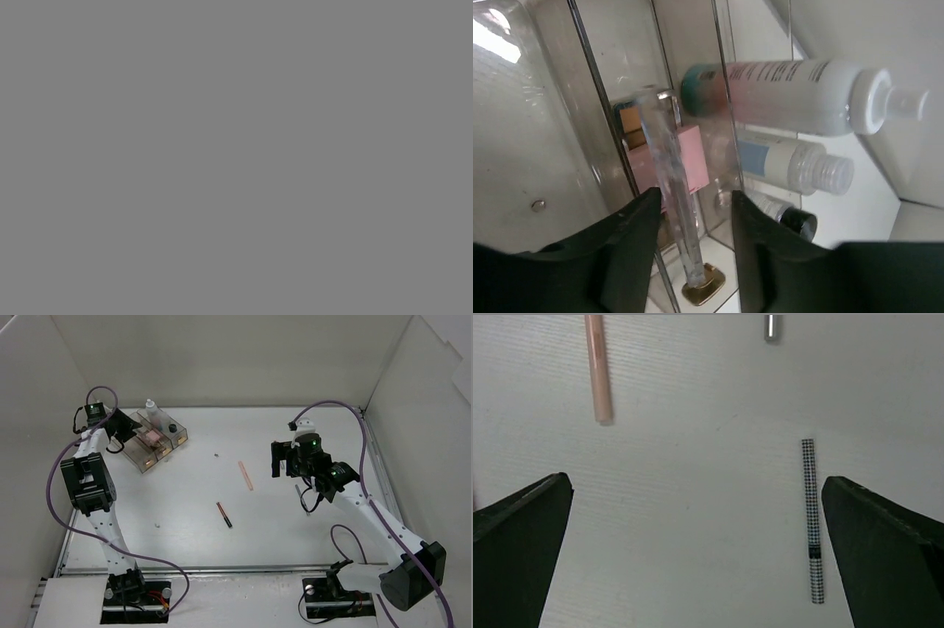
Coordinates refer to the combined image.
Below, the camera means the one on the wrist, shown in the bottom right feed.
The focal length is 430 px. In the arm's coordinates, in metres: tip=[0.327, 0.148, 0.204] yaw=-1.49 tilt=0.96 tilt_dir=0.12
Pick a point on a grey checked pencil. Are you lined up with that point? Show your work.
Grey checked pencil: pixel (814, 521)
Where the gripper would land if it went straight down: (713, 476)
Offset right in the image: about 0.079 m
Offset up in the image: about -0.035 m
Image right, in the arm's axes = (cos(yaw), sin(yaw)) = (cos(-1.49), sin(-1.49)) = (0.081, -0.997)
Image up, in the arm's axes = (-sin(yaw), cos(yaw)) = (0.997, 0.081)
Move = offset right * image right + offset up * image up = 0.079 * (0.081, -0.997) + (-0.035) * (0.997, 0.081) = (-0.028, -0.082) m
Target = tip + move = (0.327, 0.148) + (-0.028, -0.082) = (0.299, 0.066) m
Distance to move = sqrt((-0.028)^2 + (-0.082)^2) = 0.087 m
Lined up (within 0.02 m)? 0.087 >= 0.02, so no
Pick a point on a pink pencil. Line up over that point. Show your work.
Pink pencil: pixel (598, 346)
Where the gripper would land if it went straight down: (713, 476)
Offset right in the image: about -0.094 m
Offset up in the image: about 0.110 m
Image right, in the arm's axes = (cos(yaw), sin(yaw)) = (cos(-1.49), sin(-1.49)) = (0.081, -0.997)
Image up, in the arm's axes = (-sin(yaw), cos(yaw)) = (0.997, 0.081)
Move = offset right * image right + offset up * image up = -0.094 * (0.081, -0.997) + 0.110 * (0.997, 0.081) = (0.102, 0.103) m
Target = tip + move = (0.327, 0.148) + (0.102, 0.103) = (0.429, 0.251) m
Distance to move = sqrt(0.102^2 + 0.103^2) = 0.145 m
Lined up already (within 0.02 m)? 0.145 >= 0.02, so no
